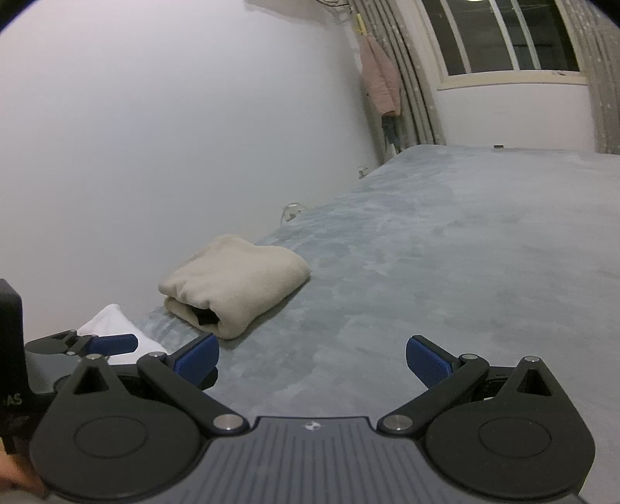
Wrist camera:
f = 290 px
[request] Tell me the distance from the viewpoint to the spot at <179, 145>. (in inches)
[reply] The depth is 41.8 in.
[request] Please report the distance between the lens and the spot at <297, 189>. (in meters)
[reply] The depth is 1.662 m.
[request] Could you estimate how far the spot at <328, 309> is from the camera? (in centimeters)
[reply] It's about 34.2 cm away.
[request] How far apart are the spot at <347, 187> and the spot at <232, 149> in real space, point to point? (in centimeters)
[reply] My estimate is 102.7 cm.
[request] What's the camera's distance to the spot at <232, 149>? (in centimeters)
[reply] Its depth is about 128.4 cm.
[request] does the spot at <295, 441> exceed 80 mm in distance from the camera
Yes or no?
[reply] No
